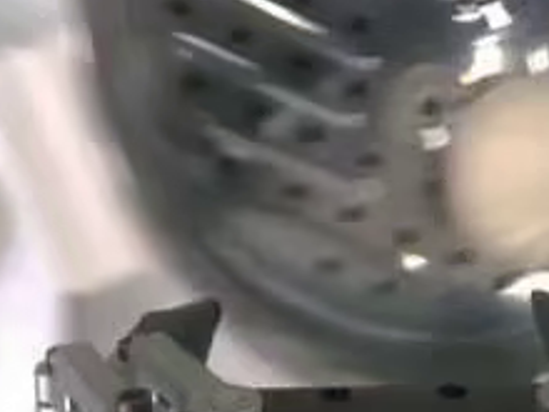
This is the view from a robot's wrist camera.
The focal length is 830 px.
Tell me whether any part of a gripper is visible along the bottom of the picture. Yes, part of a gripper is visible along the bottom.
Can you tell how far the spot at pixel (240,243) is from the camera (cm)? 32.6
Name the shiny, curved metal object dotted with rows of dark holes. It looks like a metal colander.
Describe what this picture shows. A blurry close-up shows a shiny metal surface dotted with dark holes, like a colander, with a pale rounded shape at the right and gripper parts along the bottom.
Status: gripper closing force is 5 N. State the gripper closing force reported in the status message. The reported gripper closing force is 5 N.
